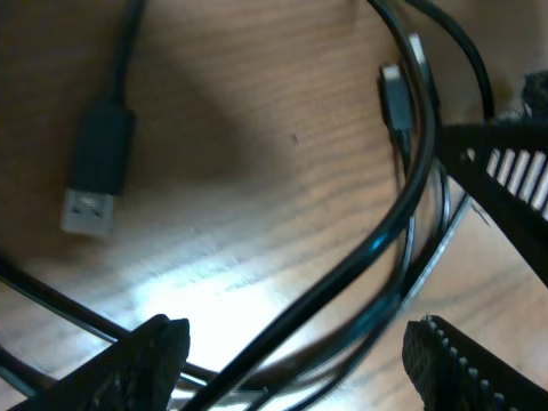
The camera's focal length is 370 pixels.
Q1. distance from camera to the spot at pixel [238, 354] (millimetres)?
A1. Approx. 149 millimetres.

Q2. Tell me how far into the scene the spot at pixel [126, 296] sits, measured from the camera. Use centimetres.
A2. Approx. 13.0 centimetres.

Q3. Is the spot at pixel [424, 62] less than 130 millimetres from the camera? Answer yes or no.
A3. No.

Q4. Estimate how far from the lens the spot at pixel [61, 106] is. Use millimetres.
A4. Approx. 116 millimetres.

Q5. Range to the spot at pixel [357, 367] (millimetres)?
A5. Approx. 180 millimetres.

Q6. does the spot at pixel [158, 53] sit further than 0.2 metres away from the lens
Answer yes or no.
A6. No.

